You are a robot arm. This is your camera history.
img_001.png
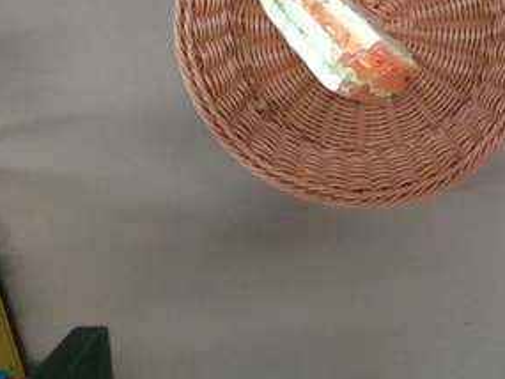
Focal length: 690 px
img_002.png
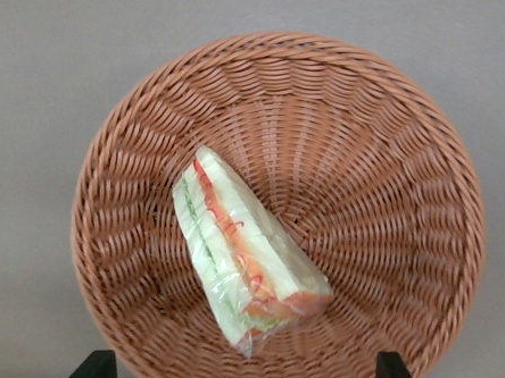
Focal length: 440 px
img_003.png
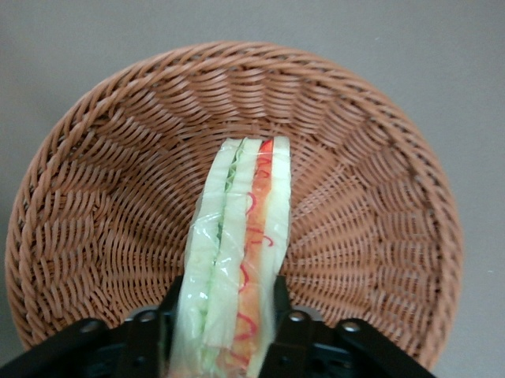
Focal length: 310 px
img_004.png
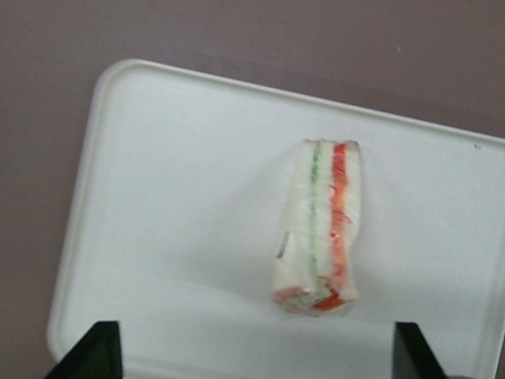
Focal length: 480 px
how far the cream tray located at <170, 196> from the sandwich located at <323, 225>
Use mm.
130 mm

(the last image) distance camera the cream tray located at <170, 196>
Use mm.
404 mm

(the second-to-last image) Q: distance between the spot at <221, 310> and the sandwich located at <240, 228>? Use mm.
40 mm

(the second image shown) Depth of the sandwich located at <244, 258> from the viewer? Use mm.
259 mm

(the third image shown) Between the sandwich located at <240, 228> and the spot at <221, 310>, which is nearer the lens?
the spot at <221, 310>

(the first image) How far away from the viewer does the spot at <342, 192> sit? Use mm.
569 mm

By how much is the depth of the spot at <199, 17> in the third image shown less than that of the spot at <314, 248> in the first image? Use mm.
425 mm

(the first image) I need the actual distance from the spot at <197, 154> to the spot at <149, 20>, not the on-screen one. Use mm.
126 mm

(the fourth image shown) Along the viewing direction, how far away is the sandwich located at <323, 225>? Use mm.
399 mm

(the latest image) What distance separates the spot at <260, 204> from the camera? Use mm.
401 mm

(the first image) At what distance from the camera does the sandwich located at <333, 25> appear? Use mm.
476 mm

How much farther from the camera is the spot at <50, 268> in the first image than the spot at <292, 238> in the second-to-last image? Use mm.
463 mm

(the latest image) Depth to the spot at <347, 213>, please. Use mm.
396 mm

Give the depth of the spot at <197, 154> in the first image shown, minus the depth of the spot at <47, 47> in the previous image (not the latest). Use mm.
411 mm

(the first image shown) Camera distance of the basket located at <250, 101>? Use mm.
593 mm

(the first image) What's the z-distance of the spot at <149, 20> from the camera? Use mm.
604 mm

